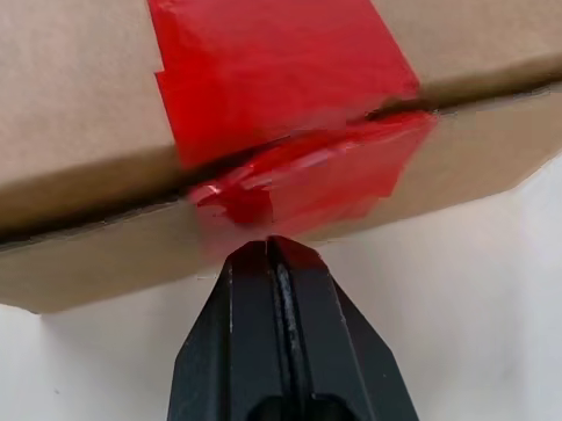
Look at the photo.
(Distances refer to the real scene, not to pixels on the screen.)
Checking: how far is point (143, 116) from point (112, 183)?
Around 0.5 inches
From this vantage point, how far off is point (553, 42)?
Around 3.6 inches
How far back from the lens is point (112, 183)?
Around 2.9 inches
